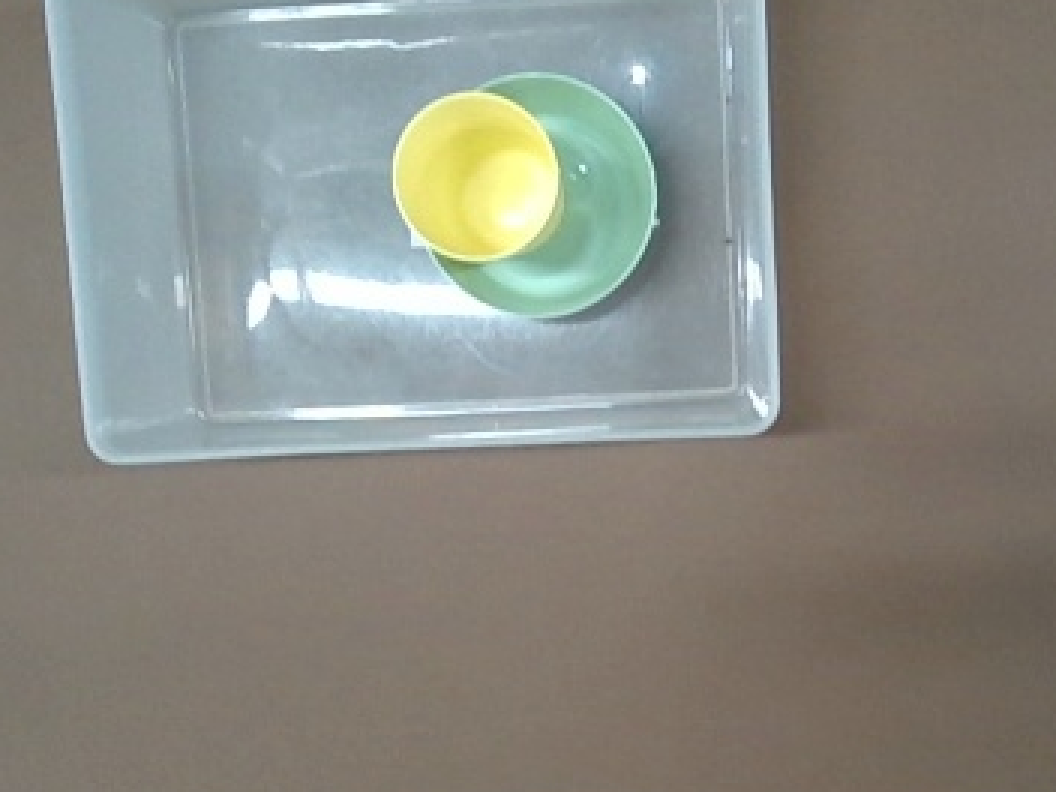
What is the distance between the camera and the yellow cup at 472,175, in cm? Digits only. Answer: 55.8
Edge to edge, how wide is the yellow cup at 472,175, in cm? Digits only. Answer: 7.7
